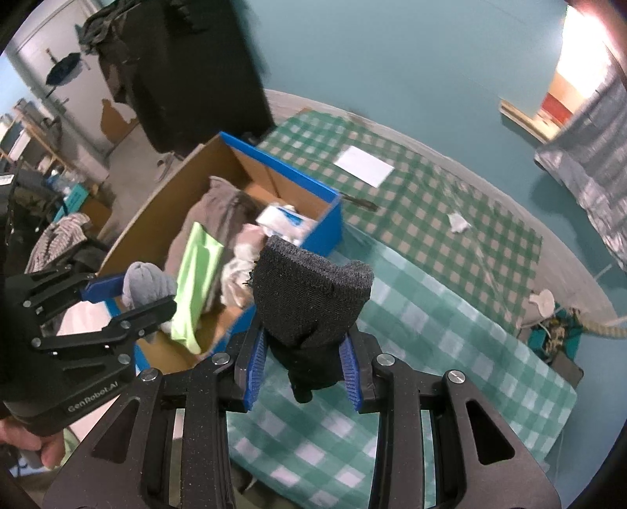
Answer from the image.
depth of the point at column 329, row 146: 34.1 inches
the point at column 203, row 277 depth: 12.4 inches
the point at column 430, row 303 distance from viewpoint: 11.6 inches
the point at column 274, row 172 camera range: 12.3 inches
distance from camera to the point at column 312, row 217: 13.8 inches
the point at column 360, row 246 distance from viewpoint: 13.4 inches
straight-line distance the point at column 274, row 172 to the point at column 329, row 146: 25.5 inches
